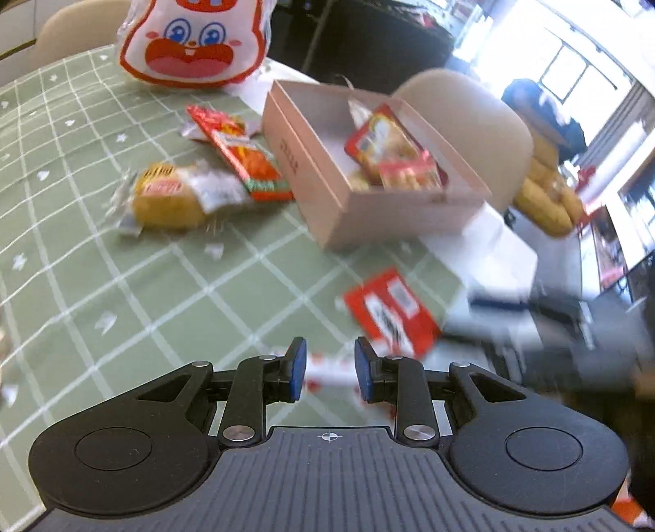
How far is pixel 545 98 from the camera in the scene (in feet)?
4.714

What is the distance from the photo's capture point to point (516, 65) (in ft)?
9.395

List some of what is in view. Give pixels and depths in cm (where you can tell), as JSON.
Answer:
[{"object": "flat red sachet", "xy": [389, 311], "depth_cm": 23.8}, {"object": "yellow cake", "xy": [172, 201], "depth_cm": 19.9}, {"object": "red-and-white wrapper", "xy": [328, 370]}, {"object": "green grid tablecloth", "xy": [123, 295], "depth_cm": 17.6}, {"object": "pale pink box", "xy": [311, 164], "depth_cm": 24.1}]

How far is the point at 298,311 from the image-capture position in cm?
21.8

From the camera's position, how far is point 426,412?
68mm

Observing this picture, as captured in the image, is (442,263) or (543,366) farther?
(442,263)

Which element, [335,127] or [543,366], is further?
[335,127]

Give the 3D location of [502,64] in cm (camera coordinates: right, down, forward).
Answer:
(239.8, -283.3, 298.8)

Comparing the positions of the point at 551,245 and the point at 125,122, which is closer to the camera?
the point at 125,122

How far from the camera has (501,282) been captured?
1.052 ft

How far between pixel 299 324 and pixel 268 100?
0.251 m

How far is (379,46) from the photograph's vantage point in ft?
5.308

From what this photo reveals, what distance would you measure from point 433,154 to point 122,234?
14.13 inches

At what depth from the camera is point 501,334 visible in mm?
154

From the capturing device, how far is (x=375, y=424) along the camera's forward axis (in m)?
0.188

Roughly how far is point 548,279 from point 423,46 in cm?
186.5

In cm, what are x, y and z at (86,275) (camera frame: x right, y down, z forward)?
(-17.5, 0.4, 17.1)

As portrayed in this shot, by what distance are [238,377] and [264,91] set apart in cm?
43.9
